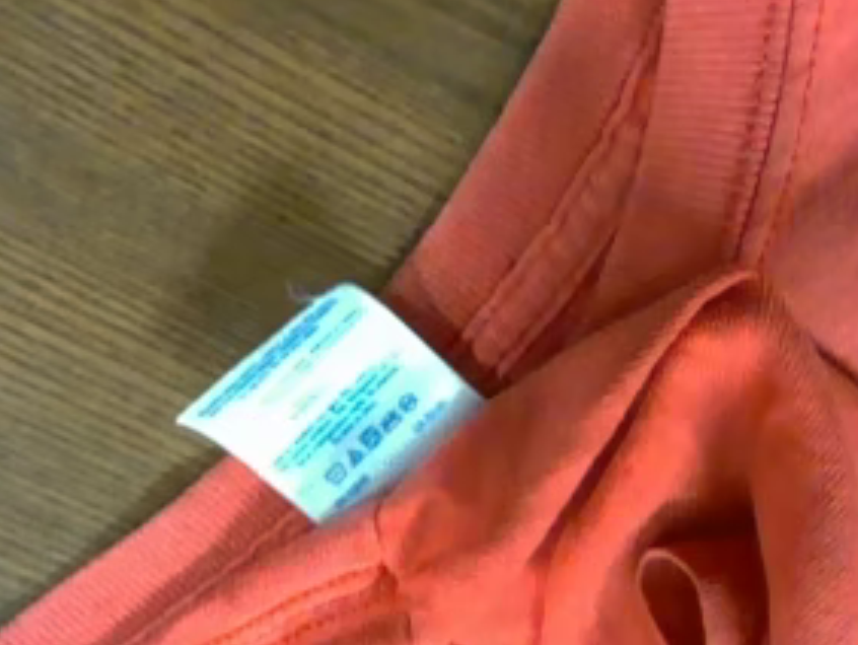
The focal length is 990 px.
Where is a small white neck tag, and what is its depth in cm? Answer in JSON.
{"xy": [333, 406], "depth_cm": 15.4}
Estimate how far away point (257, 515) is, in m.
0.162
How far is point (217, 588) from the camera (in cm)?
16.3
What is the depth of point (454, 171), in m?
0.155
